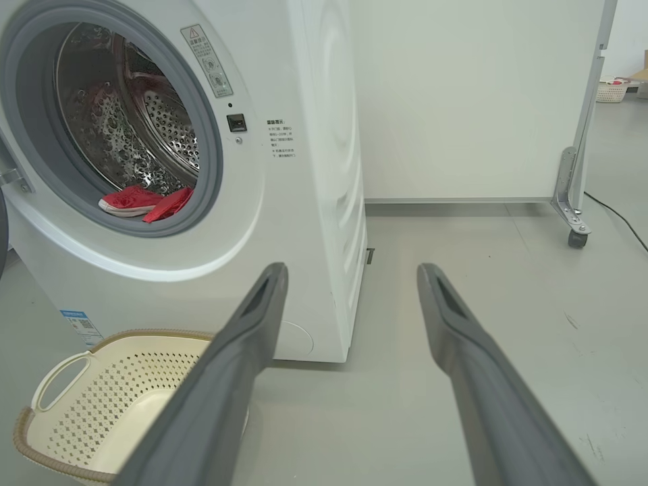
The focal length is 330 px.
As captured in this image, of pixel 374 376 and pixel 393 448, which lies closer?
pixel 393 448

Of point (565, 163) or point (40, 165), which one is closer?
point (40, 165)

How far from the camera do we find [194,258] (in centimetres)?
53.9

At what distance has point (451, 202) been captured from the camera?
102.1cm

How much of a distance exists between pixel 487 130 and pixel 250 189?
2.359 feet

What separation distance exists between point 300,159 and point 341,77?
25.1 centimetres

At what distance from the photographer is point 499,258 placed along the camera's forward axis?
85.8 centimetres

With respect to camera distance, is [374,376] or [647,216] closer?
[374,376]

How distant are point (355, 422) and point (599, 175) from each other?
1.299 m

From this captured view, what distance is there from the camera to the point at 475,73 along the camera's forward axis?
0.800m

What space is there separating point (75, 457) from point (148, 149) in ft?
1.835

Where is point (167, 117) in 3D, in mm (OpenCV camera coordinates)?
(-336, -268, 717)

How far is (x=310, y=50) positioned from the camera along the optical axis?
375 mm

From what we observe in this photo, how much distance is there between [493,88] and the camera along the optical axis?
81.2cm

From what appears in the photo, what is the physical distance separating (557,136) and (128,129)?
102.9 centimetres

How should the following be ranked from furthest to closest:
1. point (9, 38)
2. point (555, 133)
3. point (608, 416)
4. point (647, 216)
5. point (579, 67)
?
point (647, 216), point (555, 133), point (579, 67), point (608, 416), point (9, 38)

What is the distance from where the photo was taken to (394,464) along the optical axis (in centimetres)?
47.4

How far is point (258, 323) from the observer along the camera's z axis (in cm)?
8.2

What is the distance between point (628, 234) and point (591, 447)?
69.7 cm

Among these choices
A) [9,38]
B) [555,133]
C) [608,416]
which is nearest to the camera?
[9,38]

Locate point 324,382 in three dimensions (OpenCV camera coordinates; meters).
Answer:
(0.000, 0.252, 0.604)

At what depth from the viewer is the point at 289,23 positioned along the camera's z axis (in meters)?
0.324

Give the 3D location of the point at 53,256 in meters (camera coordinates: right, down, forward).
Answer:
(-0.459, 0.023, 0.570)
